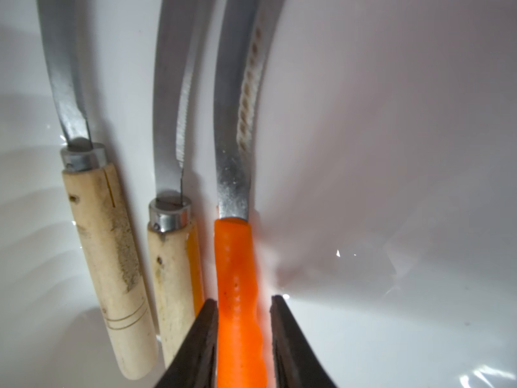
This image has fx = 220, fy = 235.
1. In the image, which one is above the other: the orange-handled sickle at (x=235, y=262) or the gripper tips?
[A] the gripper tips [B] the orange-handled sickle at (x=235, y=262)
[B]
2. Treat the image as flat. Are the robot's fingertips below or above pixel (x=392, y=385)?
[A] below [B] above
[B]
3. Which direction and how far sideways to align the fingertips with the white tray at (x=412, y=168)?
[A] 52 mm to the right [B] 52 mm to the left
[A]
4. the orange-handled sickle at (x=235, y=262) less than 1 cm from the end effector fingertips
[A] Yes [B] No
[B]
